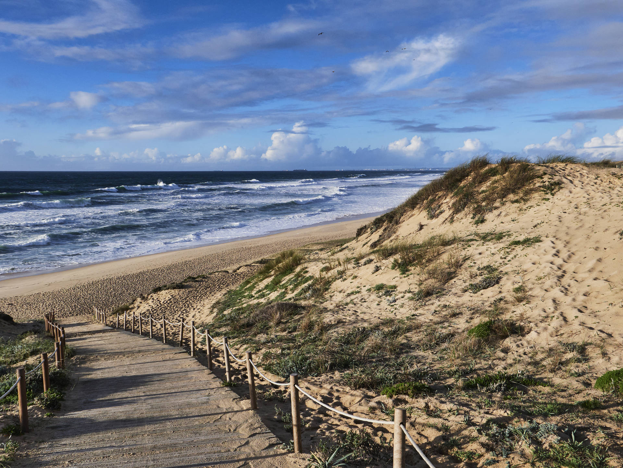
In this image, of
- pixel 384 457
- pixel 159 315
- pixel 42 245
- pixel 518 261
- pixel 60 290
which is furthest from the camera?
pixel 42 245

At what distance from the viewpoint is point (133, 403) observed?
5574mm

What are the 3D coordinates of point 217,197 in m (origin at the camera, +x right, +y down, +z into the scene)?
(-15.35, -5.91, 61.72)

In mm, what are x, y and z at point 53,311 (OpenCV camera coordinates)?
(-11668, 3498, 17078)

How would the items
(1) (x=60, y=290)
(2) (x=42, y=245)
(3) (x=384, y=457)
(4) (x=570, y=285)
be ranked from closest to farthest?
(3) (x=384, y=457)
(4) (x=570, y=285)
(1) (x=60, y=290)
(2) (x=42, y=245)

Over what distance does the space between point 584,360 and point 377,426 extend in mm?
3283

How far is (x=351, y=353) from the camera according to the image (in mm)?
7109

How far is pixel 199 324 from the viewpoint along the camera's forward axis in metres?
13.1

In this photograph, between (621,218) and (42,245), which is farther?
(42,245)

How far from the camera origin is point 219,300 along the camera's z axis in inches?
603

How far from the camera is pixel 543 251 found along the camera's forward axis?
9.13 m

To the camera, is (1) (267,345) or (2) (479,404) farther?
(1) (267,345)

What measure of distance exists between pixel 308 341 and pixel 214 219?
3486 cm

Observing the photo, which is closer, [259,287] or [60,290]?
[259,287]

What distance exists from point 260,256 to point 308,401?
18078 mm

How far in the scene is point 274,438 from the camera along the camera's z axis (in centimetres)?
454

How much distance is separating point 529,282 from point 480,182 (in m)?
6.71

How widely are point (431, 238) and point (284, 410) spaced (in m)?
7.90

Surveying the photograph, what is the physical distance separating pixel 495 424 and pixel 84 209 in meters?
51.6

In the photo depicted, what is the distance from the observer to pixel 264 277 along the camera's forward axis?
51.9ft

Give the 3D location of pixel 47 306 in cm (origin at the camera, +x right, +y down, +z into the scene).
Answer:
(-1224, 335, 1752)

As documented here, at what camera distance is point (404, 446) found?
3.33 m

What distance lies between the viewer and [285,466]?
4.02 m
